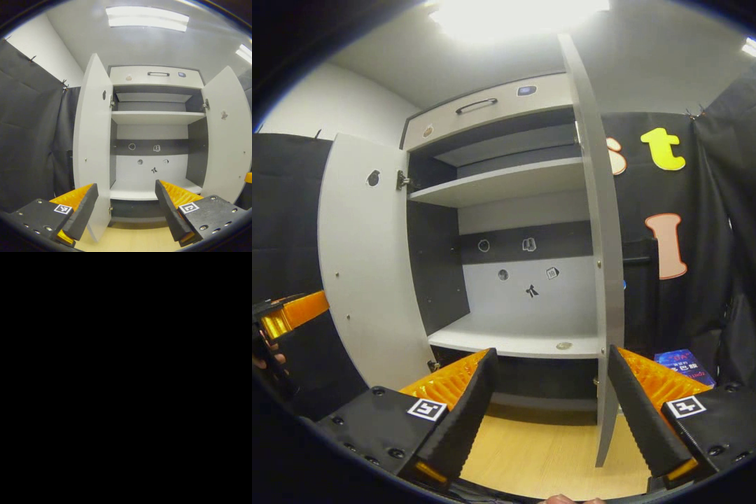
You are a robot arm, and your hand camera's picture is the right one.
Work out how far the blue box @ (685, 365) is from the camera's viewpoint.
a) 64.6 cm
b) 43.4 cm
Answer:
b
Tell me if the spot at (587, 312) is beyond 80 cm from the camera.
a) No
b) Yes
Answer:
a
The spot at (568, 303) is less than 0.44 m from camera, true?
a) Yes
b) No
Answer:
b
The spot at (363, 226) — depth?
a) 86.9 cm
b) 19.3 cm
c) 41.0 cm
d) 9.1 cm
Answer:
c
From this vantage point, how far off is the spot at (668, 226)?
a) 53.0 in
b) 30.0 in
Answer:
b
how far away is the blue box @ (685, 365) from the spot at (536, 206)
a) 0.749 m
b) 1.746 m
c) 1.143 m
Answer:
a
